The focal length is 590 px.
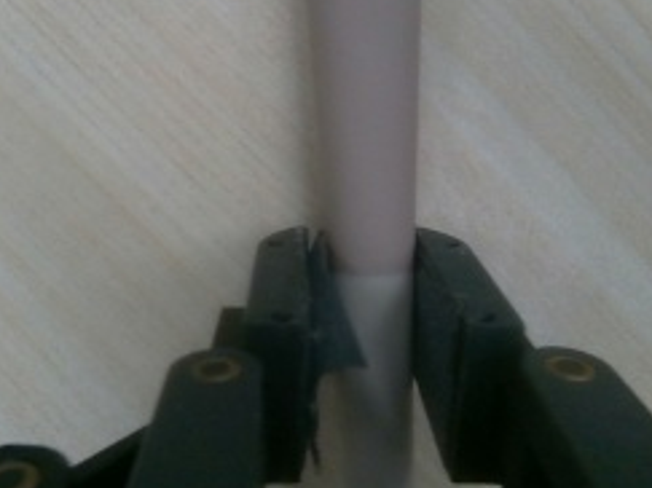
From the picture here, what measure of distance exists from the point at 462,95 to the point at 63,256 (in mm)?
87

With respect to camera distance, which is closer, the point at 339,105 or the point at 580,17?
the point at 339,105

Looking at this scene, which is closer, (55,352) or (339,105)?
(339,105)

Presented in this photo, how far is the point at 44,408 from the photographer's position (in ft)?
0.371

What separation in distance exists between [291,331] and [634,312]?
8.7 cm

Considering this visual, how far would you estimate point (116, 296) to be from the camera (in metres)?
0.114

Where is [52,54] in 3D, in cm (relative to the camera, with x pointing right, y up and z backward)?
(-5.4, 3.7, -11.2)

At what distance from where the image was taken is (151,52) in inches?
4.49

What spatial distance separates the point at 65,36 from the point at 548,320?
114mm

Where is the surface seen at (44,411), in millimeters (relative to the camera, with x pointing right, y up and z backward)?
(-56, -33, -113)

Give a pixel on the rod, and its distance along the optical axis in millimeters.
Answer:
[366, 116], 84 millimeters

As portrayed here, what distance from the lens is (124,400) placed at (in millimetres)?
115

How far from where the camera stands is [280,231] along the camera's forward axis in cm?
11.5

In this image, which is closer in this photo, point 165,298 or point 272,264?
point 272,264

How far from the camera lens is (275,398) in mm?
74

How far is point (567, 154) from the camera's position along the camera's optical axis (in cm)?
12.3

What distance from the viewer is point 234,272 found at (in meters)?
0.116
